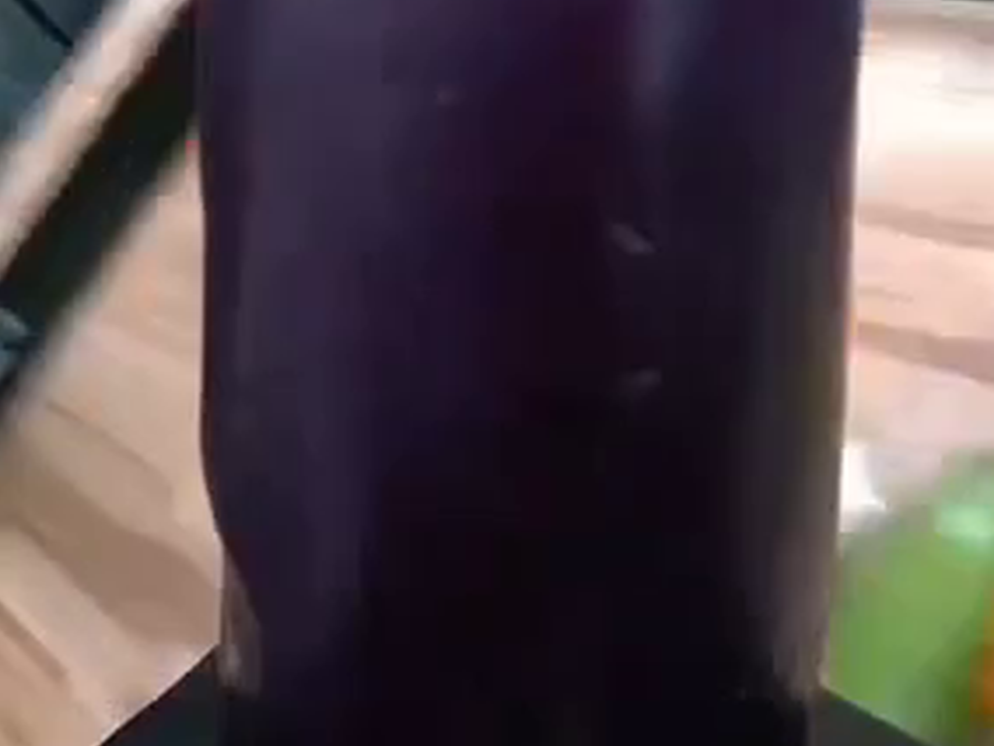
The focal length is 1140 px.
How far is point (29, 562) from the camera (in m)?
0.577
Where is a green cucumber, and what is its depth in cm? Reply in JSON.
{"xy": [936, 562], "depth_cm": 29.7}
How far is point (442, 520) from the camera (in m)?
0.063
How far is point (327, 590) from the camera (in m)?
0.067
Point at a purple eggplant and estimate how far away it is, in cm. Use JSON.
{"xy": [533, 40], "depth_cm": 5.6}
